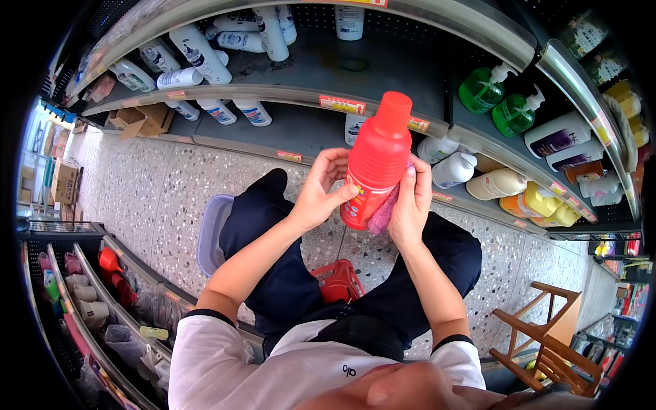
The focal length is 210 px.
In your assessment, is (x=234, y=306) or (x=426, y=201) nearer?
(x=426, y=201)

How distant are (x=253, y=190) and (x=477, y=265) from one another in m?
0.493

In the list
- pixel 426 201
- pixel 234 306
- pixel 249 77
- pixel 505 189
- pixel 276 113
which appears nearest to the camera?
pixel 426 201

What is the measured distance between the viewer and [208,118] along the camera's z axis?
0.751 meters

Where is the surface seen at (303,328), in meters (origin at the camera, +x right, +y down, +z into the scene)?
(-0.073, 0.258, 0.395)

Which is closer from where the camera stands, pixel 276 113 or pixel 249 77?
pixel 249 77

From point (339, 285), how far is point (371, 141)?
53.4 centimetres

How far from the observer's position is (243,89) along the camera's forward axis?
0.415 meters

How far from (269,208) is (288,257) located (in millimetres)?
104

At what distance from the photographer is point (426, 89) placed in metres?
0.393

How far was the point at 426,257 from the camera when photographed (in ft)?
0.973

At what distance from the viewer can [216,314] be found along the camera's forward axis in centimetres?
23.5

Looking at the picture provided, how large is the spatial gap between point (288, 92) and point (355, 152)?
0.898 feet

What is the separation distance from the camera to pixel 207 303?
0.263 meters

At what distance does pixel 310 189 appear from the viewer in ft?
0.962

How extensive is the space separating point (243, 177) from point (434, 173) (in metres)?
0.788

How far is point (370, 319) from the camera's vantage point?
0.410m

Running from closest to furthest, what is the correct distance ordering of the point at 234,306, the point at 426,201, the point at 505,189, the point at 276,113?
1. the point at 426,201
2. the point at 234,306
3. the point at 505,189
4. the point at 276,113

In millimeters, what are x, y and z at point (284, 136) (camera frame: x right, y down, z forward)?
(-198, -266, 733)

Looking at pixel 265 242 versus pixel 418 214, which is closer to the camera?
pixel 418 214

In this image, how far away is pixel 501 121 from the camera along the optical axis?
33.1 cm

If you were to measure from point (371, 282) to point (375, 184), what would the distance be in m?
0.668

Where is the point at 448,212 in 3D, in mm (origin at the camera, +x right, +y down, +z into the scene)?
(493, 18, 843)
